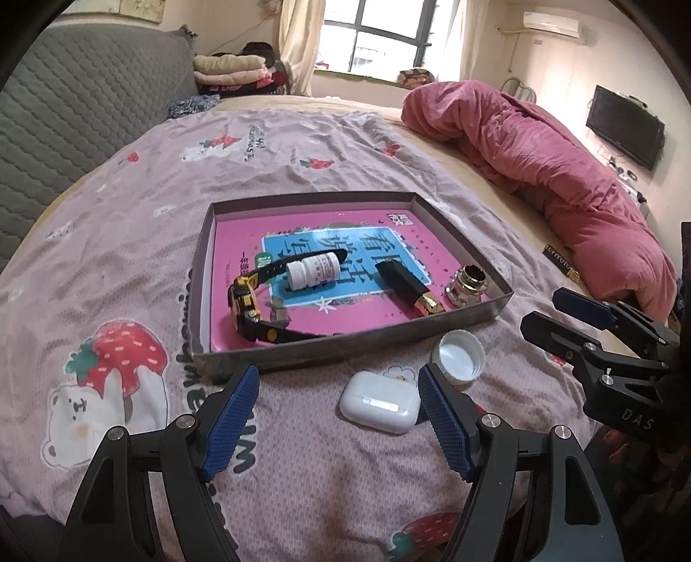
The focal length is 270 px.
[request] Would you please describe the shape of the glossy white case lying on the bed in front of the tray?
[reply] It is a rounded rectangle with smooth, curved edges.
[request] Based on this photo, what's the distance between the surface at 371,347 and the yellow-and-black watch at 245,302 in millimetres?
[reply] 104
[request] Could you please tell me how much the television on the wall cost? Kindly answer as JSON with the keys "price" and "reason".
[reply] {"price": null, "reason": "Sorry, the price of the television can't be told from the photo."}
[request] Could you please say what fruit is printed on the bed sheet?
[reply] The bed sheet is printed with red strawberries.
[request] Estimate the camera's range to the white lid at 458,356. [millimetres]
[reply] 227
